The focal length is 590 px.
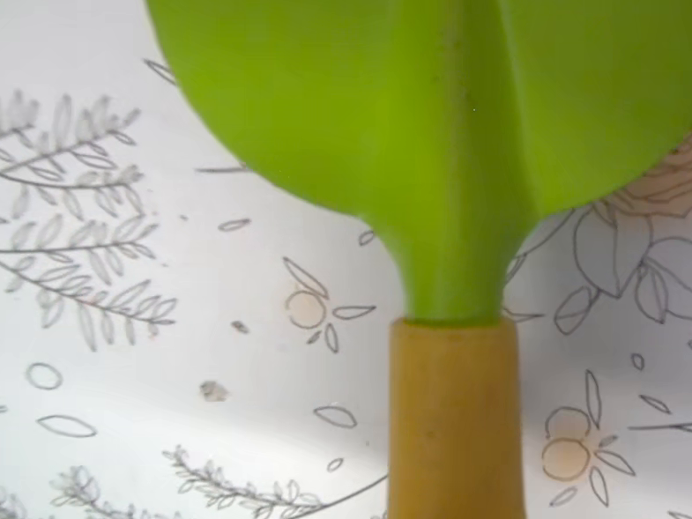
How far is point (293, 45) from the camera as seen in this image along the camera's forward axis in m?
0.080

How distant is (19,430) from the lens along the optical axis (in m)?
0.137

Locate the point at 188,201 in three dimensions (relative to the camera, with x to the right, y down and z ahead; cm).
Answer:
(-2.8, -1.0, 11.7)

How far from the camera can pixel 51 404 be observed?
0.134m

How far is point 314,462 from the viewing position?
5.13 inches

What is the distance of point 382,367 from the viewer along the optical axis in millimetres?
121

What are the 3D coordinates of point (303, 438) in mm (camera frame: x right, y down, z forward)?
(-8, 35, 129)

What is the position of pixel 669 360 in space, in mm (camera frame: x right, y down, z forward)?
(67, 20, 112)

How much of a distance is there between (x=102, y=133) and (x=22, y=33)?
0.019 metres

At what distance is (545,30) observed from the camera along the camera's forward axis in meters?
0.075

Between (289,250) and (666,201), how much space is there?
0.072 meters

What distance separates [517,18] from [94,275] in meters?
0.091

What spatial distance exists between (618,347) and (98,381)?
0.348 ft

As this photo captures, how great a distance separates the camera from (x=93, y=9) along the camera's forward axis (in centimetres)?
10.9

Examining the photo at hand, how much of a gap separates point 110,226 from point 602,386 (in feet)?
0.331

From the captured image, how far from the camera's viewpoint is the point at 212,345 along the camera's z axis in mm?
125

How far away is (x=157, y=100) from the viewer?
0.112 metres
